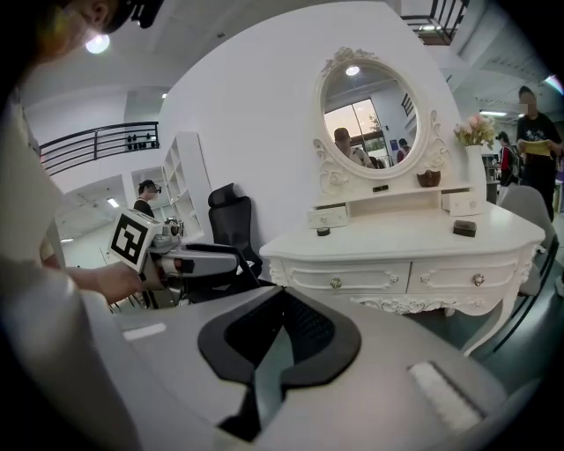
1. Tell me if the small knob at column 335, row 283 is beyond 0.9 m from the camera. True or false?
false
2. The spot at pixel column 193, row 136 and the small knob at column 335, row 283: distance?
roughly 1.840 m
3. How far back from the lens is the spot at pixel column 341, row 127?
roughly 0.563 m
